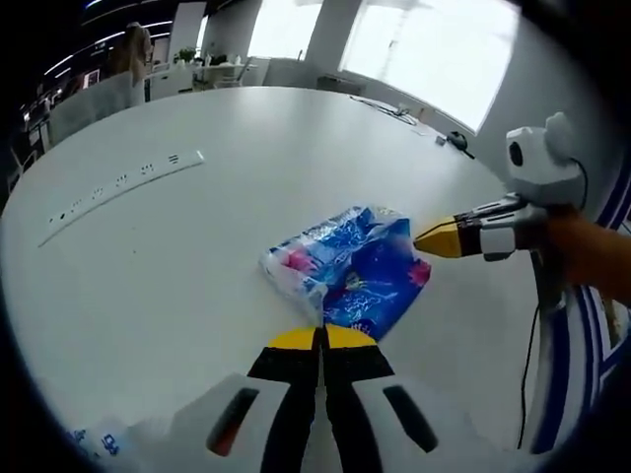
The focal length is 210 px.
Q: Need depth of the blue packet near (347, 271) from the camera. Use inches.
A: 5.9 inches
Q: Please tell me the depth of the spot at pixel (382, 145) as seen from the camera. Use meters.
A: 0.464 meters
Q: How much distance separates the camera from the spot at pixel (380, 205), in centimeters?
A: 26.5 centimeters
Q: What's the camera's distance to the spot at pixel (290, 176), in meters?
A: 0.257 meters
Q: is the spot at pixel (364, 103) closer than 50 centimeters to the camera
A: No
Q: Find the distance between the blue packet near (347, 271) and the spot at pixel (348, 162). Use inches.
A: 9.3 inches
